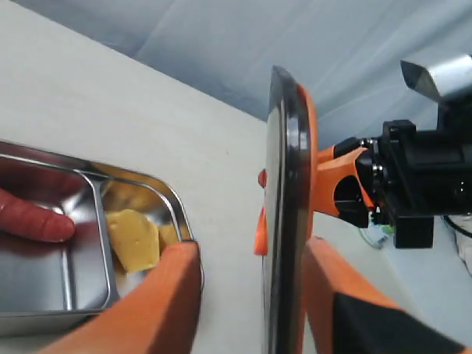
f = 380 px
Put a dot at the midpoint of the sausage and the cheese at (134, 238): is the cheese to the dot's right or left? right
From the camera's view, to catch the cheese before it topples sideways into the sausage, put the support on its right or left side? left
